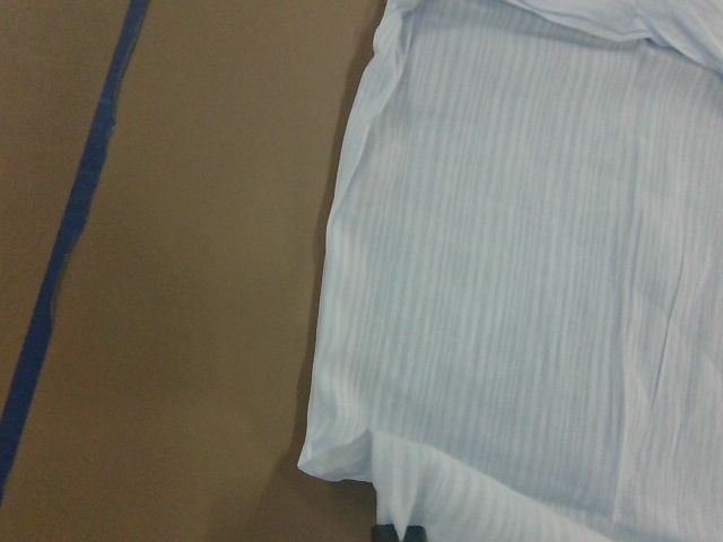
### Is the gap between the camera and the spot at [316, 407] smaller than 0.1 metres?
nope

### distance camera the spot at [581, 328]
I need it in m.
0.252 metres

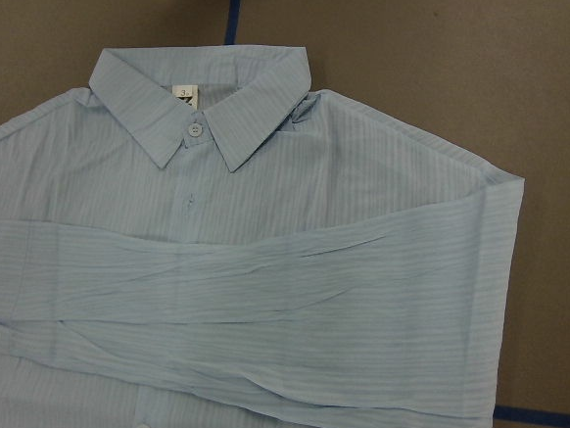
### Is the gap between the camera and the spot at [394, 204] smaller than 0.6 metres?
yep

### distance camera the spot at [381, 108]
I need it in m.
0.387 metres

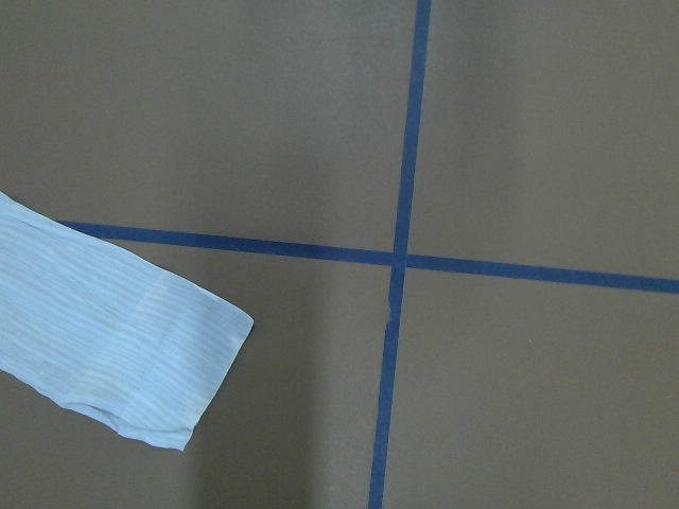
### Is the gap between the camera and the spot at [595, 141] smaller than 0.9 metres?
yep

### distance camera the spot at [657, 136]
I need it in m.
0.344 metres

